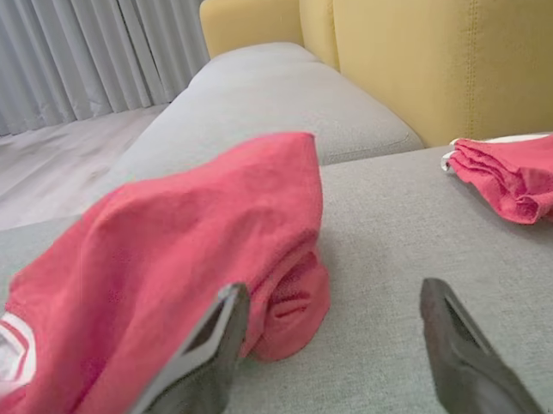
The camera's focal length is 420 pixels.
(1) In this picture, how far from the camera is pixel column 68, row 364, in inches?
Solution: 7.1 inches
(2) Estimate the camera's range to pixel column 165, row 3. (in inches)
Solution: 140.7 inches
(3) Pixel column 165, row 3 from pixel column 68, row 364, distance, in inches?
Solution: 150.8 inches
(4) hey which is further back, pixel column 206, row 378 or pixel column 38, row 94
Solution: Pixel column 38, row 94
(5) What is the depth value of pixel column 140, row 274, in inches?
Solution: 8.1 inches
